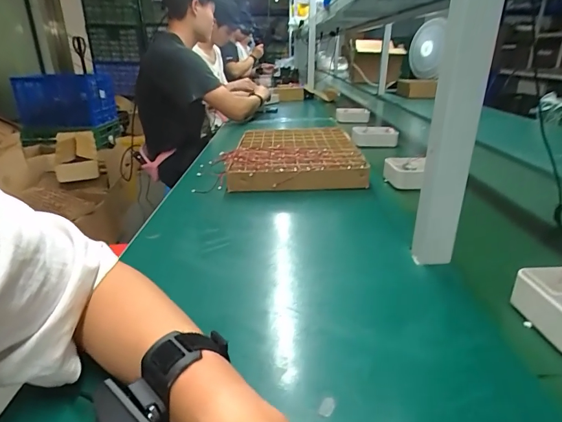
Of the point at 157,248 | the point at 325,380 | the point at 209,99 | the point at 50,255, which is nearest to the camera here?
the point at 50,255

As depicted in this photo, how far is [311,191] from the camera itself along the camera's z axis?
0.743m

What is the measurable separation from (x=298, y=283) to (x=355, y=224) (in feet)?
0.601

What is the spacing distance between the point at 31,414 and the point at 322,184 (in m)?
0.576

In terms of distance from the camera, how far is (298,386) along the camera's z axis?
31.6 centimetres

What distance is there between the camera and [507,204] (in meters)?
0.689

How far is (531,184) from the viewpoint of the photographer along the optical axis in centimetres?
102.3

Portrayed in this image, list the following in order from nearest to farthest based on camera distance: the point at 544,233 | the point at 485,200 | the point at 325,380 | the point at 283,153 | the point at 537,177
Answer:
1. the point at 325,380
2. the point at 544,233
3. the point at 485,200
4. the point at 283,153
5. the point at 537,177

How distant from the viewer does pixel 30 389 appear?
0.307 metres

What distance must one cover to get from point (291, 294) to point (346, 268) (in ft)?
0.294

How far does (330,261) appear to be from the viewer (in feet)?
1.619

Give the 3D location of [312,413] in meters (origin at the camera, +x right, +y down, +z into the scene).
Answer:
(0.025, 0.158, 0.292)

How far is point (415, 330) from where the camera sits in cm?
36.7

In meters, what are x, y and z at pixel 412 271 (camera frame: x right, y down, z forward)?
(0.166, 0.077, 0.472)

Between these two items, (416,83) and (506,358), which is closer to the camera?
(506,358)

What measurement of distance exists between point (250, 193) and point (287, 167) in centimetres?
8.9

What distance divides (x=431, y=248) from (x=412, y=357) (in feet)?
0.607

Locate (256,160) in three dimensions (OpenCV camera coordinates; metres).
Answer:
(-0.053, -0.111, 0.814)

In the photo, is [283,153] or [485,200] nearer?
[485,200]

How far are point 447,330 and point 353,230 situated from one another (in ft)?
0.749

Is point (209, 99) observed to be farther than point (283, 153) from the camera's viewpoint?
Yes

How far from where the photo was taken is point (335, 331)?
372 mm

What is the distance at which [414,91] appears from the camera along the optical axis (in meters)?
2.148
